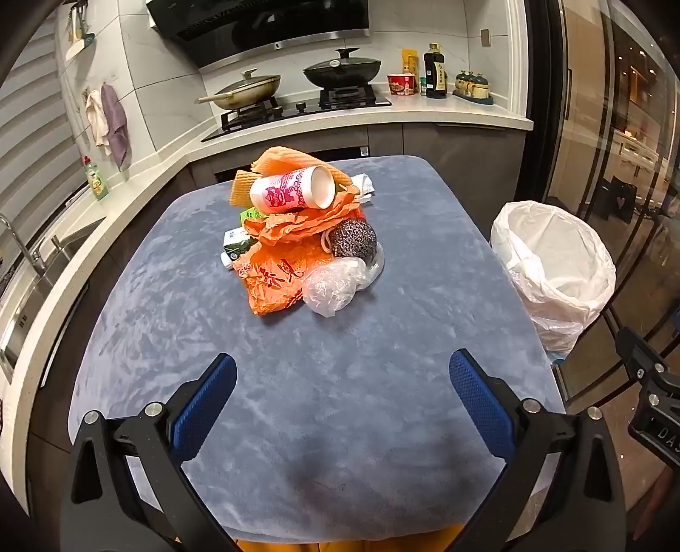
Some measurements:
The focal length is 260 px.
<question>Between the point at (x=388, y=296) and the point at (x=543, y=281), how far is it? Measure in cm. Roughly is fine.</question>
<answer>22 cm</answer>
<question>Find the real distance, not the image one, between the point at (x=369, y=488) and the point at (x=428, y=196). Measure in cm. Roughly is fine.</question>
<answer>45 cm</answer>
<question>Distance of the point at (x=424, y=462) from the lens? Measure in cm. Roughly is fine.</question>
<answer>17 cm</answer>
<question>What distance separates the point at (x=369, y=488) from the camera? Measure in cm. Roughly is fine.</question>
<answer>16 cm</answer>
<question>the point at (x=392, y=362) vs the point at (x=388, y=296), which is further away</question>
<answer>the point at (x=388, y=296)</answer>
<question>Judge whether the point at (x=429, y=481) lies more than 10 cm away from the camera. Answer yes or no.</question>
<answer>yes</answer>
